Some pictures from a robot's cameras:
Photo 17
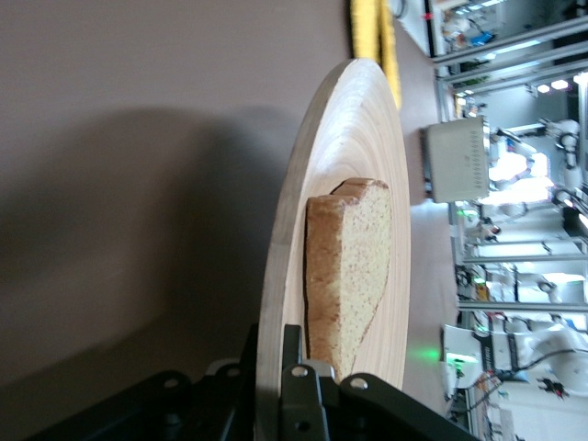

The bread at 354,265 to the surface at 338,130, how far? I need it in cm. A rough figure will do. 8
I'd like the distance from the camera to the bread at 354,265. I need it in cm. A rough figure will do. 19
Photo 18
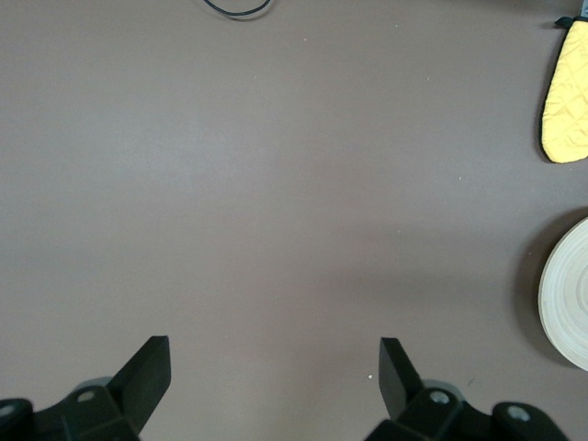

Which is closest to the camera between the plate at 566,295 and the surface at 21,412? surface at 21,412
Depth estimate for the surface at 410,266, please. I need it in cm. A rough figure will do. 64
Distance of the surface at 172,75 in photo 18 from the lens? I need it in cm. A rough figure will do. 60
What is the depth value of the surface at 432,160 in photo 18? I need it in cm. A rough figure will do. 62
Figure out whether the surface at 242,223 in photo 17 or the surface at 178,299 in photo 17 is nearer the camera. surface at 178,299 in photo 17
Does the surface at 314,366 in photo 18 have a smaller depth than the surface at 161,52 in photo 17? No
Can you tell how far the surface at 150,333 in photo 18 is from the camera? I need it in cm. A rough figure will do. 65
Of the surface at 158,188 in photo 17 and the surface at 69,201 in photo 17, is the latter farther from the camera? No
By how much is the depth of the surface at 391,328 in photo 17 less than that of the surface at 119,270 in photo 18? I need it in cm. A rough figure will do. 30
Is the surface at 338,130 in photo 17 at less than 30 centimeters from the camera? Yes
